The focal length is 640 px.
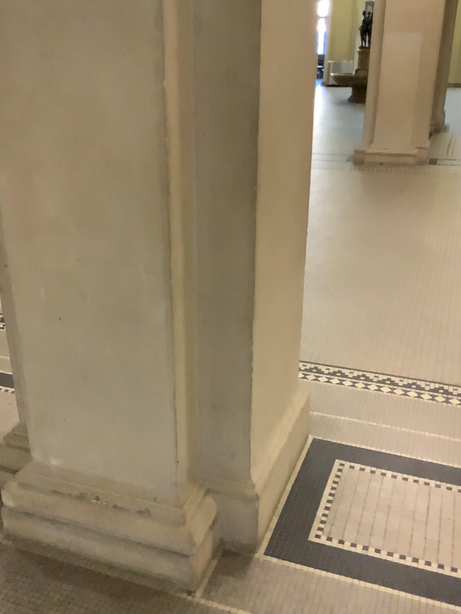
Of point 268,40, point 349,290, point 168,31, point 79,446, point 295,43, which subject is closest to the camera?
point 168,31

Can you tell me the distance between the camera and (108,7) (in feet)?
4.84

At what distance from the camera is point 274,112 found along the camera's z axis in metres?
1.67

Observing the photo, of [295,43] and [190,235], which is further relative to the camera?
[295,43]

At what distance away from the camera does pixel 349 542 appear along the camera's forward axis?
83.4 inches

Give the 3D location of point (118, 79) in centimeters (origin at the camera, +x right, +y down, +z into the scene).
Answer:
(-27, -54, 153)

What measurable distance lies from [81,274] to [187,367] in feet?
1.31

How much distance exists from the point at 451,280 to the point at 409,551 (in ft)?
9.40

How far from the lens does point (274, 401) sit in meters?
2.11

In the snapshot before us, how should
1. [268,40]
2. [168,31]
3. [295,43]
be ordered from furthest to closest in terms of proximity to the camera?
1. [295,43]
2. [268,40]
3. [168,31]

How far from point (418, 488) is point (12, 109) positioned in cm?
190

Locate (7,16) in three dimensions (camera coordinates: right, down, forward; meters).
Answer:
(-0.55, -0.71, 1.57)

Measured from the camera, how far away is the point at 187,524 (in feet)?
6.29

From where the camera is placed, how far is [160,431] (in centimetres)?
188

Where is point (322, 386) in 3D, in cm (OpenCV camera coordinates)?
(45, 39, 315)

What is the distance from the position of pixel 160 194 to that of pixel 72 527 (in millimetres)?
1137

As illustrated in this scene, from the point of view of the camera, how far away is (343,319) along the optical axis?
12.9 ft

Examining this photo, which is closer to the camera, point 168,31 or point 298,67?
point 168,31

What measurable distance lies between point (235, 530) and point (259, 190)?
111cm

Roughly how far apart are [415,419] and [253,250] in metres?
1.48

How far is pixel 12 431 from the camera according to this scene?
105 inches

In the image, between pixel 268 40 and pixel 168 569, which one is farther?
pixel 168 569

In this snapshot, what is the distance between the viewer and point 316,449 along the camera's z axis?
263cm
